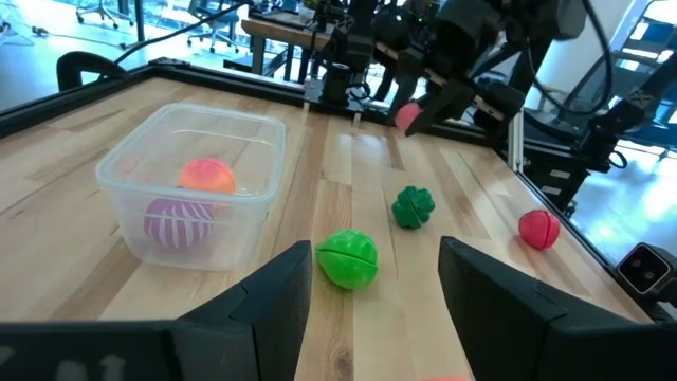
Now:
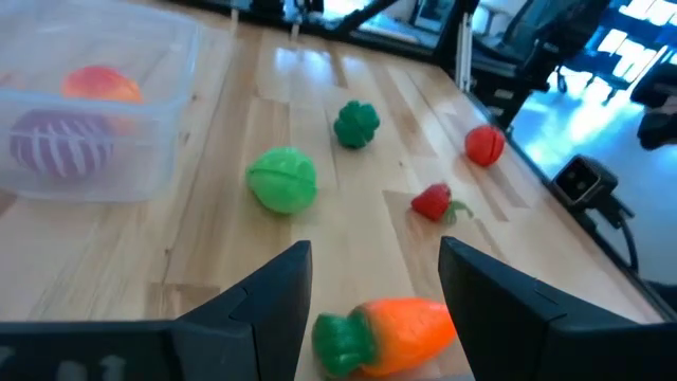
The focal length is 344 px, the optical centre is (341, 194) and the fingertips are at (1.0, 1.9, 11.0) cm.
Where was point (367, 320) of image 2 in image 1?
out of view
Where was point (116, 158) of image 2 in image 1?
[214, 234]
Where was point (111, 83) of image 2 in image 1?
[216, 173]
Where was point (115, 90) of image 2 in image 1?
[219, 179]
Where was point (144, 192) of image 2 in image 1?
[233, 263]
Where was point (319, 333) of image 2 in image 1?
out of view
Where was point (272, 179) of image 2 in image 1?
[338, 257]
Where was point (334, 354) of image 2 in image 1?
out of view
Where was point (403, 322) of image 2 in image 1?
out of view
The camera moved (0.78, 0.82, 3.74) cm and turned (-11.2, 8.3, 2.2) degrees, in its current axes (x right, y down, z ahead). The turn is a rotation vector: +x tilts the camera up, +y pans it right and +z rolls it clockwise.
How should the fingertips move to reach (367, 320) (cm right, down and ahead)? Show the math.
In image 1: out of view, so can't triangulate
Depth ≈ 18.3 cm
Right of the camera = (x − centre x) × depth ÷ focal length = (367 − 341) × 18.3 ÷ 344 = 1.4 cm
Down from the camera = (y − centre y) × depth ÷ focal length = (320 − 194) × 18.3 ÷ 344 = 6.7 cm
Offset = (right, down, depth) − fingertips = (1.4, 6.7, 18.3) − (1.0, 1.9, 11.0) = (0.4, 4.8, 7.3) cm
Between the fingers? no
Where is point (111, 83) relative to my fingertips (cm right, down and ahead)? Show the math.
In image 1: (216, 173)
Lens distortion: small
Corrected for the turn = (216, 173) rotated by (11.2, -8.3, -2.2) degrees = (149, 106)
Parallax in x = 149 − 111 = 38 px
Pixels from centre = 149 − 341 = -192 px
Depth = (focal length × move right − pixels from centre × move ahead) ÷ parallax = (344 × 0.78 − (-192) × 3.74) ÷ 38 = (268.32 − (-718.08)) ÷ 38 = 986.4 ÷ 38 = 26.0 cm
Right of the camera ≈ -17.7 cm
Down from the camera ≈ -8.5 cm
Offset = (right, down, depth) − fingertips = (-17.7, -8.5, 26.0) − (1.0, 1.9, 11.0) = (-18.7, -10.4, 15.0) cm
Between the fingers? no
